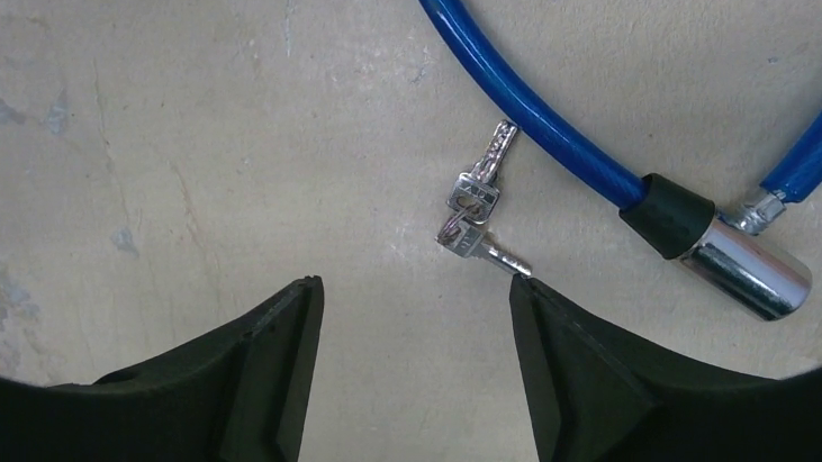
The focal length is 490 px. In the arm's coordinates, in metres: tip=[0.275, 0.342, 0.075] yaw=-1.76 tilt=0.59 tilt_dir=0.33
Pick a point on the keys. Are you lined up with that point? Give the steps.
Keys: pixel (479, 205)
Going straight down, the gripper lands at: (461, 224)
Error right in the picture ≈ 0.007 m
Error up in the picture ≈ 0.008 m
Picture right, in the arm's axes = (cos(yaw), sin(yaw)) = (cos(-1.76), sin(-1.76)) = (-0.188, -0.982)
Picture up, in the arm's axes = (-sin(yaw), cos(yaw)) = (0.982, -0.188)
Move = error right × picture right + error up × picture up = 0.007 × (-0.188, -0.982) + 0.008 × (0.982, -0.188) = (0.007, -0.008) m
Target = tip + move = (0.275, 0.342) + (0.007, -0.008) = (0.282, 0.334) m
Distance to move = √(0.007² + (-0.008)²) = 0.011 m
Lined up (within 0.02 m)? 0.011 < 0.02, so yes
